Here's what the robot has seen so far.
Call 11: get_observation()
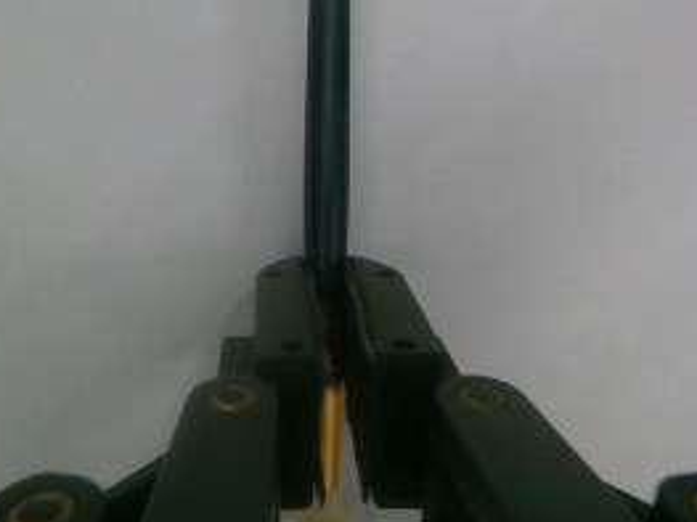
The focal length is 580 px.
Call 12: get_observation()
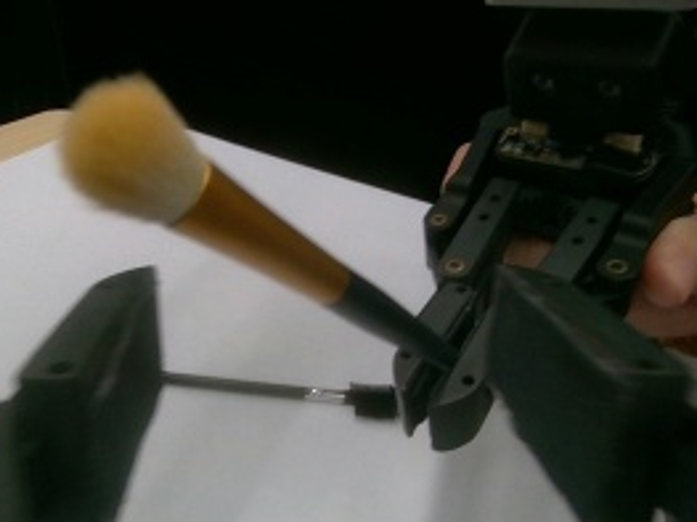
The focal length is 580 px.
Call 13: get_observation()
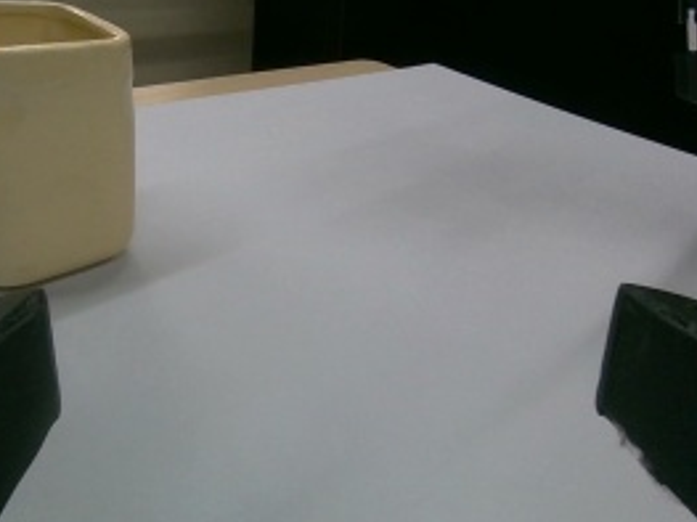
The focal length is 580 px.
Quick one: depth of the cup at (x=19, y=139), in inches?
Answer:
~8.3 inches
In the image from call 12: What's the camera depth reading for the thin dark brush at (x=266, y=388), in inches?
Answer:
~11.5 inches
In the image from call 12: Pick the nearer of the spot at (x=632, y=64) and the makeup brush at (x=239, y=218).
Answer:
The makeup brush at (x=239, y=218)
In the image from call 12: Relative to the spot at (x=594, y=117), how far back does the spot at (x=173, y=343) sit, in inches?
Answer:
~4.6 inches
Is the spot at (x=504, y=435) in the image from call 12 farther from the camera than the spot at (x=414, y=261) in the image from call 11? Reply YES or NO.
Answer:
YES
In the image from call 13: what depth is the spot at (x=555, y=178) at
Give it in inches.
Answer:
~19.0 inches
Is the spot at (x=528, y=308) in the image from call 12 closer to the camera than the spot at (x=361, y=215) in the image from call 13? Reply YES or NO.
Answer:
YES
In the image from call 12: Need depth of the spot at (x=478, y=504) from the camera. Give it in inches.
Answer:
~10.4 inches
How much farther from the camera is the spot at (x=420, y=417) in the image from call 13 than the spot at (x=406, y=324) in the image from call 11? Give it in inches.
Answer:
6.2 inches
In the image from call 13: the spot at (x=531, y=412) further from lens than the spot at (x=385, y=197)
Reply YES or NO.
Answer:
NO
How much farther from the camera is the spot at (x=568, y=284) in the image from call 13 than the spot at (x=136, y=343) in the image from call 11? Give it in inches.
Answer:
9.5 inches
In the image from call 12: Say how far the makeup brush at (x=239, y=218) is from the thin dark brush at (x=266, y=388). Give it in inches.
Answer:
~9.4 inches
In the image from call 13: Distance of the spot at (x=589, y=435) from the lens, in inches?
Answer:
~9.8 inches
